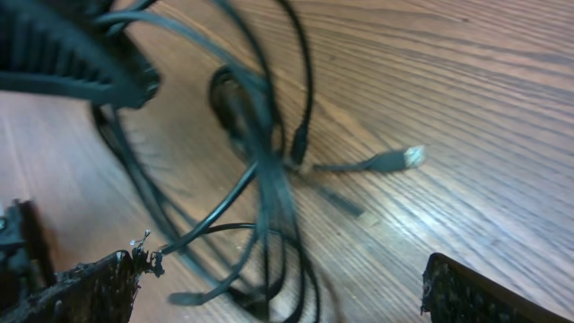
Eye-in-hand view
Input: Range to the point at 360,177? Tell me briefly.
Output: The camera depth at the point at 360,177 is 25 cm.
Input: Which is nearest the camera out of the point at 301,56 and the point at 304,180? Use a full sentence.
Output: Depth-wise, of the point at 301,56 and the point at 304,180, the nearer is the point at 304,180.
Input: What depth does the camera see the point at 385,144 at? Use a full sentence.
Output: Relative to the camera, the point at 385,144 sits at a depth of 25 cm.
Input: The point at 234,261 is how far from the camera? Tell me briefly.
Output: The point at 234,261 sits 27 cm from the camera.
